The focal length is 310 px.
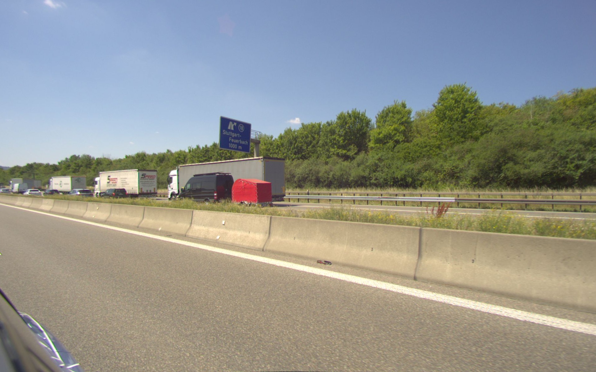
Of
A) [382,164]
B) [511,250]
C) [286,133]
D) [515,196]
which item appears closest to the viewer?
[511,250]

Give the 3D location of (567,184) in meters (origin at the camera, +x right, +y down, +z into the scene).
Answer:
(23.50, -0.04, 26.50)

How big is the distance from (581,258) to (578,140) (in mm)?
31072

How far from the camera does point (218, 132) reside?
110 feet

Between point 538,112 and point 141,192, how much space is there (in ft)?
162

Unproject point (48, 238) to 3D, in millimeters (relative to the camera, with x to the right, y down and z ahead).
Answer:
(-7644, 1623, 9659)

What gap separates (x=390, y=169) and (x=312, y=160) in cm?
1348

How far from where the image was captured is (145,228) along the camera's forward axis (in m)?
11.3

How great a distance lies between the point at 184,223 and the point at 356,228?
6.11 meters

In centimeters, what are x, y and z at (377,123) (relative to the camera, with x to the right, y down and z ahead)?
(1243, -878, 4581)

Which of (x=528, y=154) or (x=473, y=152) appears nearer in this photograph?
(x=528, y=154)

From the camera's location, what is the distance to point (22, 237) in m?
9.81

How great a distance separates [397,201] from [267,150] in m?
36.7

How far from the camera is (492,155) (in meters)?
29.2

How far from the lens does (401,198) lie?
82.0 ft

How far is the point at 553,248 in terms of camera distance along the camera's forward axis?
3929 millimetres

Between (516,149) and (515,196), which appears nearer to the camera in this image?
(515,196)

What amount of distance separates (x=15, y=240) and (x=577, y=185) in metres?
35.4

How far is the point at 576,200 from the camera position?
18.3 m

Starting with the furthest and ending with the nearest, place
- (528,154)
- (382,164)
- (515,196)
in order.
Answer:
(382,164)
(528,154)
(515,196)

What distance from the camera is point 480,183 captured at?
30569mm

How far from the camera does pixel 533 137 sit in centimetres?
2880

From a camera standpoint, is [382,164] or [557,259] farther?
[382,164]
